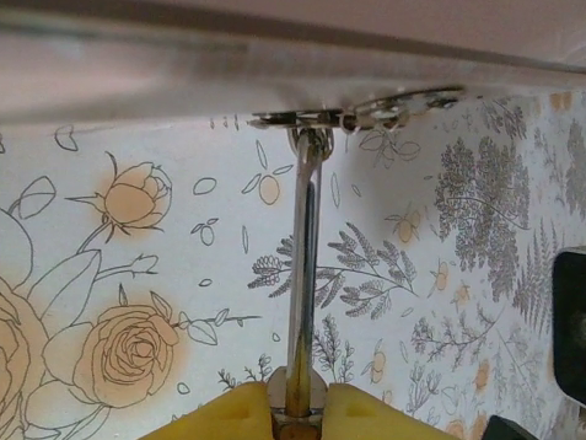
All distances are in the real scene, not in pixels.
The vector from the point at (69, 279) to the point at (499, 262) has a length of 28.0cm.
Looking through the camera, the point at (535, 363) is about 38.4cm away.
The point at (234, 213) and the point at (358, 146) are 7.0cm apart.
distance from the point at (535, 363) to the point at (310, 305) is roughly 37.5cm
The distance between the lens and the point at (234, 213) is 14.4cm.
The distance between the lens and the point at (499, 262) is 31.5cm.
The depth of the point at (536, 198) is 37.2cm.
